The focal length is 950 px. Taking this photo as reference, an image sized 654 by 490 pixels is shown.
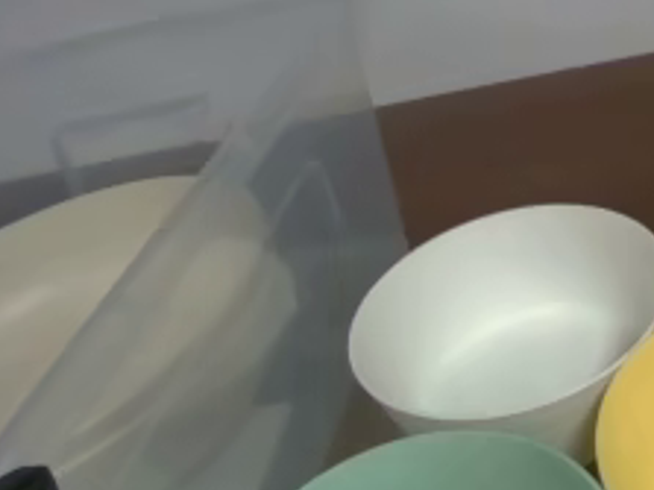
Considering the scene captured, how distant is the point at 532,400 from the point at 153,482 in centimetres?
14.5

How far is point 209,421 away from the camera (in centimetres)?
31.9

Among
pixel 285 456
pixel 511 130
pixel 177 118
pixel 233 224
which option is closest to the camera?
pixel 233 224

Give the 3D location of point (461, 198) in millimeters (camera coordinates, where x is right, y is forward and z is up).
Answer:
(74, 514, 25)

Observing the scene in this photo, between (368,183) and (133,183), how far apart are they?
4.87 inches

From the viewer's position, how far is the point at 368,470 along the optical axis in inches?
11.80

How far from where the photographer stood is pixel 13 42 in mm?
708

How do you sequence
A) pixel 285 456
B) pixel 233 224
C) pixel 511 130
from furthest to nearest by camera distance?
1. pixel 511 130
2. pixel 285 456
3. pixel 233 224

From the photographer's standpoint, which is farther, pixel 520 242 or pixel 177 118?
pixel 177 118

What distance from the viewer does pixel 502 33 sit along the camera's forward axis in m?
0.603

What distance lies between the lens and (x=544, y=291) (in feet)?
1.296

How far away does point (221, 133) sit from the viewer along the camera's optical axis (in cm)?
46.7

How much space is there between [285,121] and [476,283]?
107 mm

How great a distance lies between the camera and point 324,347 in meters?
0.395

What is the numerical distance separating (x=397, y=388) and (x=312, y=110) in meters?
0.112

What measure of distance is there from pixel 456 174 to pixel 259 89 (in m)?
0.141

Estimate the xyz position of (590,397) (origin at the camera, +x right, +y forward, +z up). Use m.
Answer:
(0.084, 0.298, -0.049)

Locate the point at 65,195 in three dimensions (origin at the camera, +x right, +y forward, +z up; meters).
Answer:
(-0.126, 0.511, 0.026)

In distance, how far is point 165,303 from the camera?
28.4 centimetres

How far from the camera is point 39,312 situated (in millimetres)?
494

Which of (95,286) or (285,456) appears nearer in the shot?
(285,456)

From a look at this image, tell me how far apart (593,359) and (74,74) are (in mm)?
277

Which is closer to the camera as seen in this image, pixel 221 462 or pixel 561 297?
pixel 221 462
